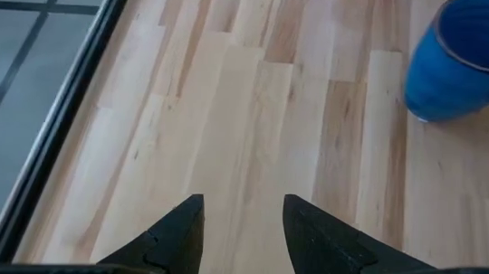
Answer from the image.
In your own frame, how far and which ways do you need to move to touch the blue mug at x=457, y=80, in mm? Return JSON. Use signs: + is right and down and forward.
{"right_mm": 184, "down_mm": -33, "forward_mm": 150}
